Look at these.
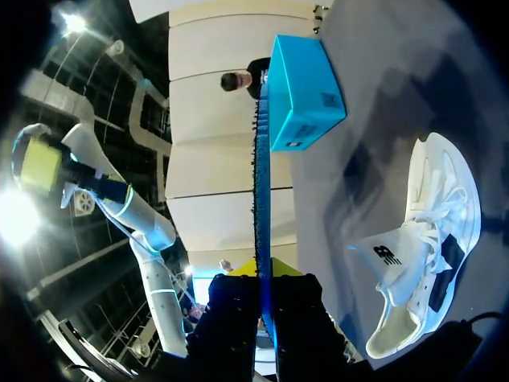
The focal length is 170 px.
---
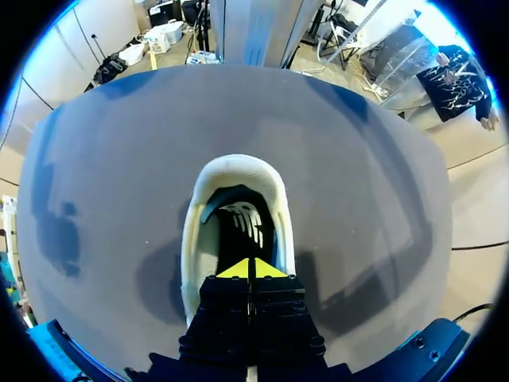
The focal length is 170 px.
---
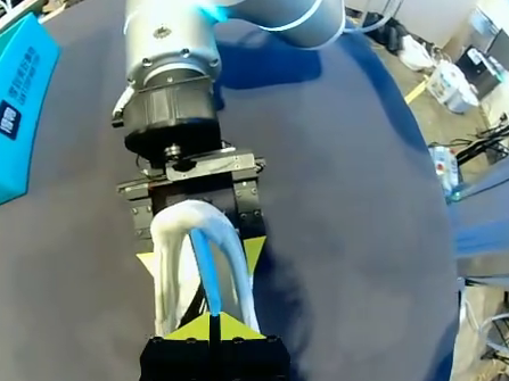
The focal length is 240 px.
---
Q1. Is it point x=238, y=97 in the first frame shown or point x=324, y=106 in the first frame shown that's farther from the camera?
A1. Point x=238, y=97 in the first frame shown is further away.

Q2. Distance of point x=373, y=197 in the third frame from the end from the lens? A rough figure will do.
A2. I'd estimate 0.3 meters.

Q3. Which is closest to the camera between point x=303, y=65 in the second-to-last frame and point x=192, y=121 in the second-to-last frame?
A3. Closer: point x=192, y=121 in the second-to-last frame

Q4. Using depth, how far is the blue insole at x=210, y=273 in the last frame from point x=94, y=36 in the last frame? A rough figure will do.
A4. That's roughly 0.6 meters.

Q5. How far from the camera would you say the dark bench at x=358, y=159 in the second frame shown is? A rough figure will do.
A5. The depth is 0.2 meters.

